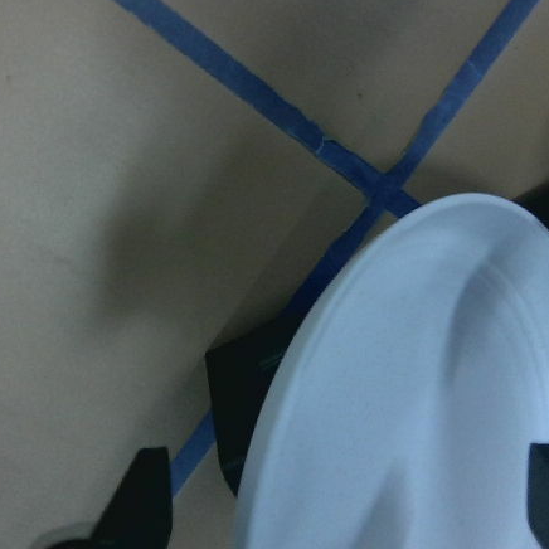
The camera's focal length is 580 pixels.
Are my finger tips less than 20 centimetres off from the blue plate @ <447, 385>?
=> yes
